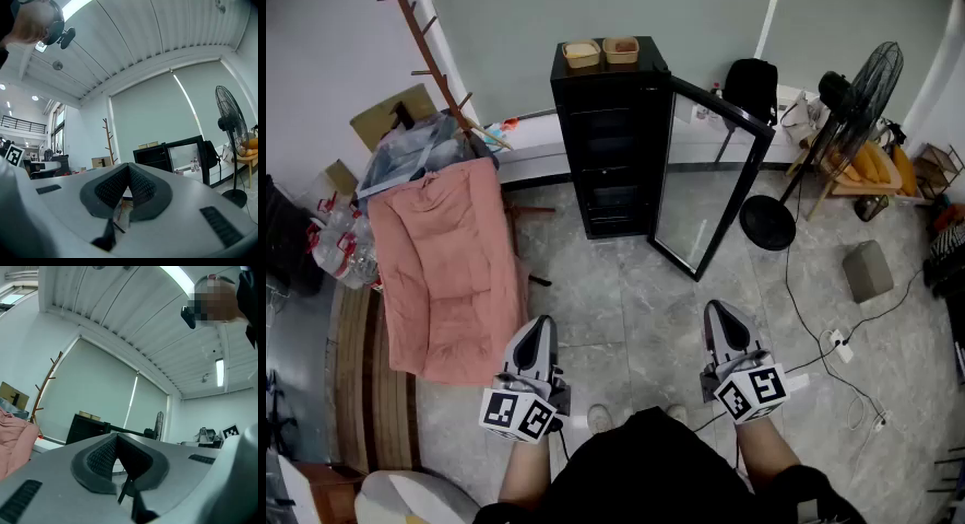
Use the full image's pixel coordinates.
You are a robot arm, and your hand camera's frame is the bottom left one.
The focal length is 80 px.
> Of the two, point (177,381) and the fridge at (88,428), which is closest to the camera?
the fridge at (88,428)
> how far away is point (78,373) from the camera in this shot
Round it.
128 centimetres
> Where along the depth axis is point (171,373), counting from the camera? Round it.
247 centimetres
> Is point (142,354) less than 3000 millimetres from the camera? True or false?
true
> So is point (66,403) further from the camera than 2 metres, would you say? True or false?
false
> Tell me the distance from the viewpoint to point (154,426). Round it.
238 centimetres
